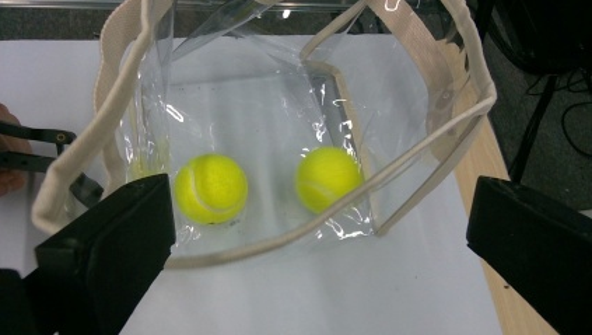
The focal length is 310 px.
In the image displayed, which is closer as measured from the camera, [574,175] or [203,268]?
[203,268]

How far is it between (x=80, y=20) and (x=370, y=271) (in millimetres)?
1266

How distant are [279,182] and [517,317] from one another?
325 mm

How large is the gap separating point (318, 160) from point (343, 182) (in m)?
0.03

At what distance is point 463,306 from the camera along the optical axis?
0.34 metres

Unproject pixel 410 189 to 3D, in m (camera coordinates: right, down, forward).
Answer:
(0.138, 0.027, 0.366)

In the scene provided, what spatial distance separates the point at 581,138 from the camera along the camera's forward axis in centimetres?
129.6

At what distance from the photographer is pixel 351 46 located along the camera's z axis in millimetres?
404

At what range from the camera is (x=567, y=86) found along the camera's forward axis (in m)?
1.36

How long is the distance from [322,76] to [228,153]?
0.502 ft

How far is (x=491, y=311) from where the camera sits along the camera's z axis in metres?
0.34

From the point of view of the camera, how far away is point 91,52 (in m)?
0.34

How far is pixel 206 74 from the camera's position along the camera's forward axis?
1.172 feet

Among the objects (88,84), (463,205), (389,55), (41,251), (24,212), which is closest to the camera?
(41,251)

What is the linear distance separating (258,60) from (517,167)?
1235mm

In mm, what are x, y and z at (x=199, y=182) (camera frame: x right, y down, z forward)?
(-84, 13, 263)

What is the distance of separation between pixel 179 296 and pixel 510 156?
1.35m

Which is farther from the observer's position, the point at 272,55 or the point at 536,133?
the point at 536,133

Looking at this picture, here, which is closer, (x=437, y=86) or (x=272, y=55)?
(x=437, y=86)

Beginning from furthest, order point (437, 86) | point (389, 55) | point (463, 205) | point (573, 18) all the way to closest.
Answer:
point (573, 18) → point (389, 55) → point (463, 205) → point (437, 86)

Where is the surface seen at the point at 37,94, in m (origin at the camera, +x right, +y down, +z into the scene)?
(-0.277, -0.078, 0.321)

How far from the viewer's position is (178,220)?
1.016ft

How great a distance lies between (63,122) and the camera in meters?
0.32
